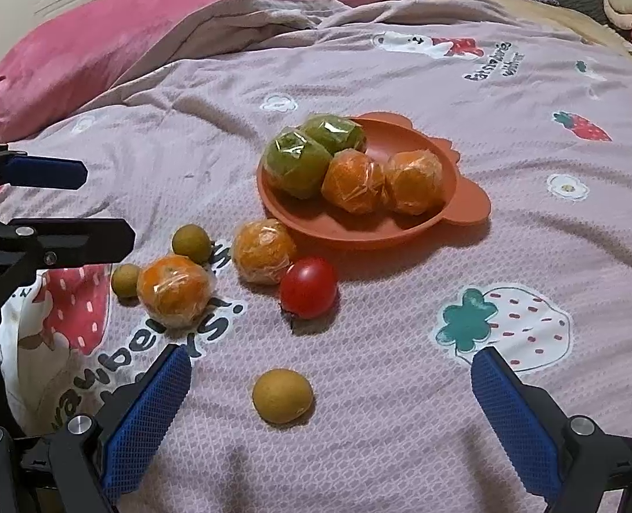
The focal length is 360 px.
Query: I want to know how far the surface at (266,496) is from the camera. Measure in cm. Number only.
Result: 12.6
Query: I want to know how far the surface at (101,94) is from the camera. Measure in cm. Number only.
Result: 38.0
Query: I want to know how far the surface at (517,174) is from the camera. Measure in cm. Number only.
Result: 23.5
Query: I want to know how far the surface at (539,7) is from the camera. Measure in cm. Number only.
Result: 91.0
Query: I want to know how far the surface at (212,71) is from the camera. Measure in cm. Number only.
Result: 38.0
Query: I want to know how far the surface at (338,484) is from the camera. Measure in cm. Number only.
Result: 12.6
